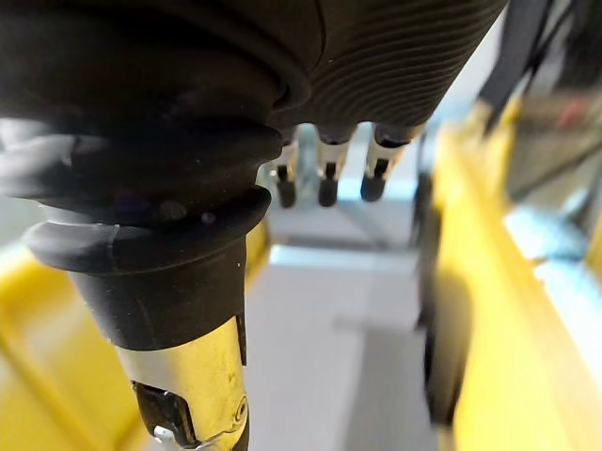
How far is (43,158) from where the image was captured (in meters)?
0.047

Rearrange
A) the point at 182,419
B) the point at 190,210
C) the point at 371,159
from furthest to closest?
the point at 371,159
the point at 182,419
the point at 190,210

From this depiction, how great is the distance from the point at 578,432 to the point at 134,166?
24.1cm

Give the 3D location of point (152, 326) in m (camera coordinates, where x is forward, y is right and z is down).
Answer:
(0.074, -0.036, 0.023)

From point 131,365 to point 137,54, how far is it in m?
0.079

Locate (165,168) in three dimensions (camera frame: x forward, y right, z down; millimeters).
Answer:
(50, -23, -12)

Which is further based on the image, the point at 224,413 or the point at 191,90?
the point at 224,413

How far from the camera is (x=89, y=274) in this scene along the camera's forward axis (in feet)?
0.202

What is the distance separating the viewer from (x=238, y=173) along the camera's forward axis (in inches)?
2.50

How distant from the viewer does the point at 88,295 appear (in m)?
0.070

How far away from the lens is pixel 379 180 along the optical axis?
15.3 centimetres

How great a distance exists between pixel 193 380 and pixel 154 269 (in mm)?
45

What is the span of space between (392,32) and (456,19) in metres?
0.014

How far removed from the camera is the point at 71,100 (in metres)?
0.044

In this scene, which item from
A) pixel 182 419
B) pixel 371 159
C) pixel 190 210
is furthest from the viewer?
pixel 371 159

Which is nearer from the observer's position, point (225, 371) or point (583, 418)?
point (225, 371)

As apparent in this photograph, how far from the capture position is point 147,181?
0.051 m

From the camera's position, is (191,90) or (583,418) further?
(583,418)

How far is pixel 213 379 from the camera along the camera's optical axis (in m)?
0.090

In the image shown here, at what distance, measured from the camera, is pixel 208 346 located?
8.3cm

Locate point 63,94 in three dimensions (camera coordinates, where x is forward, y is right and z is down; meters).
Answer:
(0.043, -0.035, -0.022)

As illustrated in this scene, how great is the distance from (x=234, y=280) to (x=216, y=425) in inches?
2.22
